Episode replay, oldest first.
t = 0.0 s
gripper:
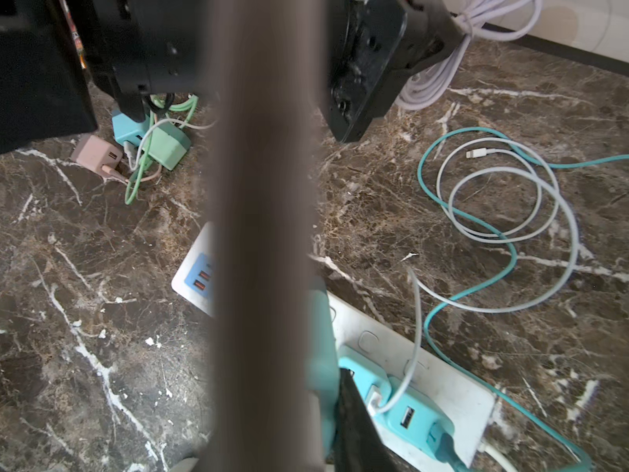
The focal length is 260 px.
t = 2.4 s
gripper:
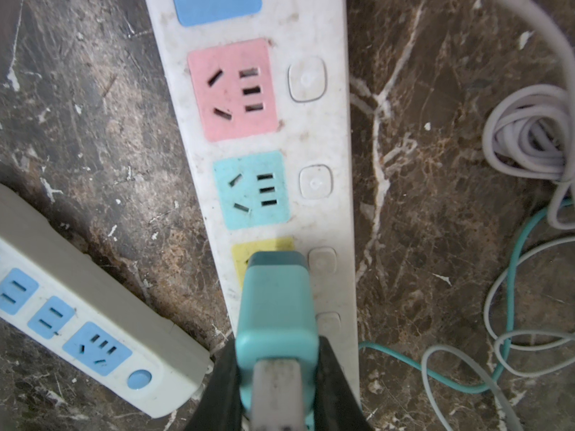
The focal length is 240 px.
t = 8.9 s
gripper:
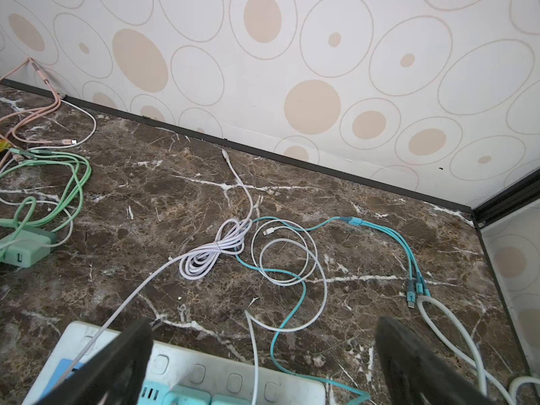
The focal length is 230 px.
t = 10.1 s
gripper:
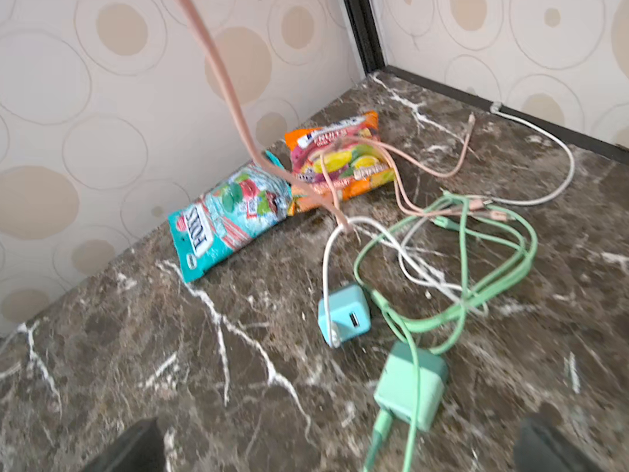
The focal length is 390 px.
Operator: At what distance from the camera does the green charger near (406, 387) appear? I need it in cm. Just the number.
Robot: 27.8
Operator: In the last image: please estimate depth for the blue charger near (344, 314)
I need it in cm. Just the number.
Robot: 33.7
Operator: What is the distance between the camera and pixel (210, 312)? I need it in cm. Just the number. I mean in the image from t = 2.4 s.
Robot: 18.0
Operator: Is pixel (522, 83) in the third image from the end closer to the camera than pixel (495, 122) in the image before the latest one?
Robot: Yes
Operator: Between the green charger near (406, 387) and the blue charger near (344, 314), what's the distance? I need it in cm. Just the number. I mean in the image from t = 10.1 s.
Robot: 8.0
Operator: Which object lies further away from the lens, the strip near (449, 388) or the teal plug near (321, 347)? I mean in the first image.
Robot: strip
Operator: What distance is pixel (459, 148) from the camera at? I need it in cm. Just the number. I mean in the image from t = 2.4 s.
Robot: 14.6
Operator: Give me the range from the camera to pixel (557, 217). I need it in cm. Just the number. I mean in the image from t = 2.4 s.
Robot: 16.4
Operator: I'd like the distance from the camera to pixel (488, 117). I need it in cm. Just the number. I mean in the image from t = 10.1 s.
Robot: 45.5
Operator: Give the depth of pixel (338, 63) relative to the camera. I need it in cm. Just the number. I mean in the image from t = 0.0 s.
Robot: 13.2
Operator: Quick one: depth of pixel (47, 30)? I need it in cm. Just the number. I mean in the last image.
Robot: 46.8
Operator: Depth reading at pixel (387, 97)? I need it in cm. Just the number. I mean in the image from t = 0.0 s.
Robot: 13.2
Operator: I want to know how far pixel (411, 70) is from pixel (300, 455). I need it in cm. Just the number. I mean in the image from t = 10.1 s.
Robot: 54.5
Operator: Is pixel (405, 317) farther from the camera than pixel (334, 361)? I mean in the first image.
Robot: Yes
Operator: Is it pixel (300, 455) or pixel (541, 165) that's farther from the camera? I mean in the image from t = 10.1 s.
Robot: pixel (541, 165)
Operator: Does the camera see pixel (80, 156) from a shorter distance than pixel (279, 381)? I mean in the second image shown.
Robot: No
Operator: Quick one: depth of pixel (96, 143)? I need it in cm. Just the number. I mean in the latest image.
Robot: 54.9
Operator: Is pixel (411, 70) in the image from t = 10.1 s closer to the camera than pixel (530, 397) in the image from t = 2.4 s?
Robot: No
